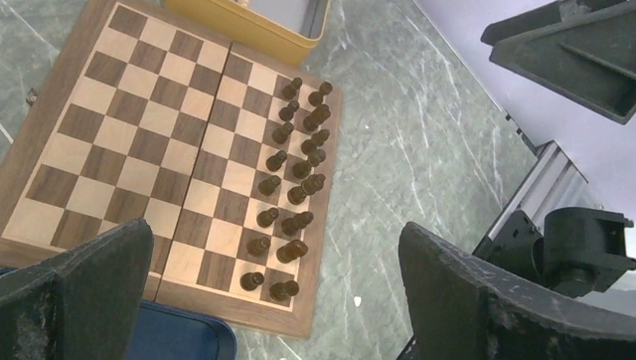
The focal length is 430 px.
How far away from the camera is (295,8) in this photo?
22.34 inches

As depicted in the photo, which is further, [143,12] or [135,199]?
[143,12]

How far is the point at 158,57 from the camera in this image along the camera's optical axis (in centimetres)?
41.5

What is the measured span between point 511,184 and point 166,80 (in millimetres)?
509

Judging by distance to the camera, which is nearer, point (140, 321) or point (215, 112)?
point (140, 321)

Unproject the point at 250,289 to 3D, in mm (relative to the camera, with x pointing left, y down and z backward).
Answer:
(60, 98, -379)

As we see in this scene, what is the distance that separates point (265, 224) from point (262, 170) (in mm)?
58

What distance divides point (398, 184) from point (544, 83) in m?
0.295

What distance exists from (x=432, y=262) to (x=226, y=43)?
40.7 cm

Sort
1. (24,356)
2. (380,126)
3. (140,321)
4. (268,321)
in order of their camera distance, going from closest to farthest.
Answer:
(24,356) → (140,321) → (268,321) → (380,126)

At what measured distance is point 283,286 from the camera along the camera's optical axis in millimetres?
376

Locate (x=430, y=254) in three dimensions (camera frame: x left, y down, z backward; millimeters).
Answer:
(-30, 20, -117)

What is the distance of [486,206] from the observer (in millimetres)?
609

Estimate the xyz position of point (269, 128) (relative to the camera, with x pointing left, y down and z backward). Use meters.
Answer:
(0.051, -0.054, -0.451)

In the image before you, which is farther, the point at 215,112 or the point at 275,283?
the point at 215,112

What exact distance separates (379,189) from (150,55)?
297mm

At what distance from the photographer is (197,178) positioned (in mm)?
391

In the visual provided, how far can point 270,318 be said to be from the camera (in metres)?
0.380

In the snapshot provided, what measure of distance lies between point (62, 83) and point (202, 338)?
25.5cm

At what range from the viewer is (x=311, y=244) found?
427 mm

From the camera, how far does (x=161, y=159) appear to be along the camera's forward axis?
1.252 feet

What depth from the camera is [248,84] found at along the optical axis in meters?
0.457

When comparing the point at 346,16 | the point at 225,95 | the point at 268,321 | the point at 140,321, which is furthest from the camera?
the point at 346,16
